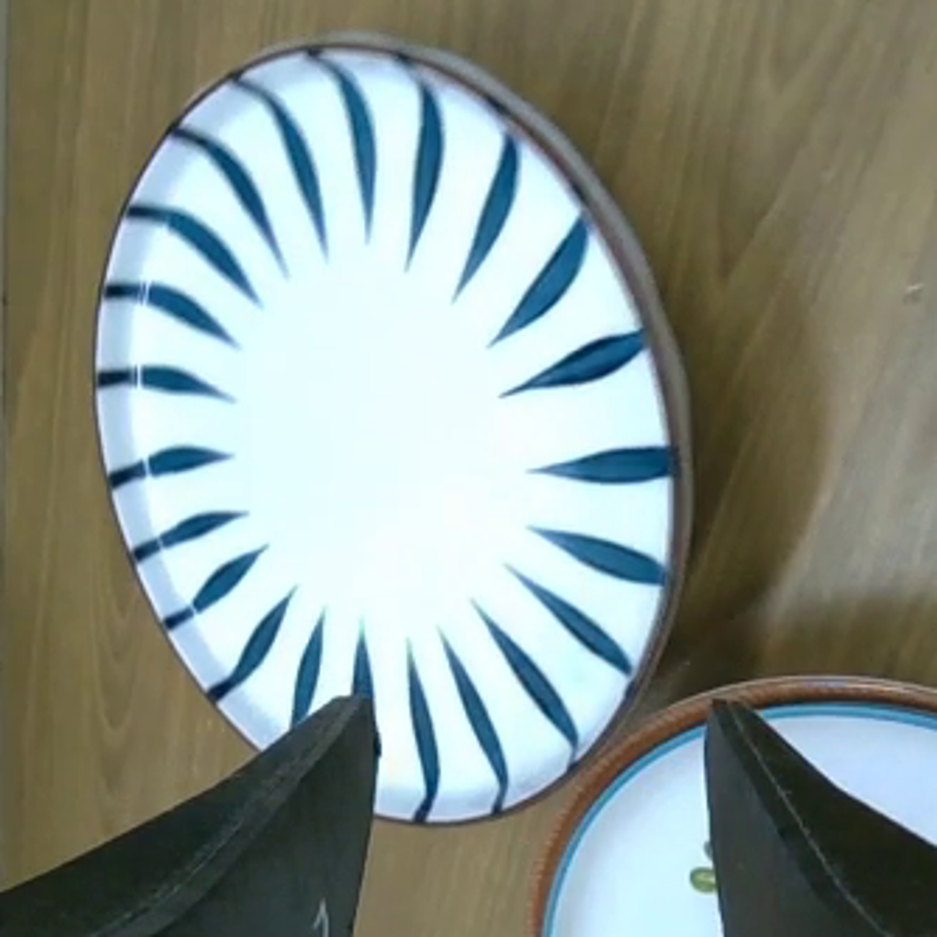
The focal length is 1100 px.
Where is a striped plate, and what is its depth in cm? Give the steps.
Location: (382, 436)
Edge pixels: (286, 48), (503, 809)
Size in pixels = sqrt((503 - 286)**2 + (809 - 48)**2) = 791 px
Physical size ~ 19.8 cm
Distance = focal length * physical size / size in pixels = 1100 * 19.8 / 791 = 27.5 cm
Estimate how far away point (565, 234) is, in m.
0.244
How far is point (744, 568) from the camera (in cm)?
29.3
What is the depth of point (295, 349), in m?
0.303
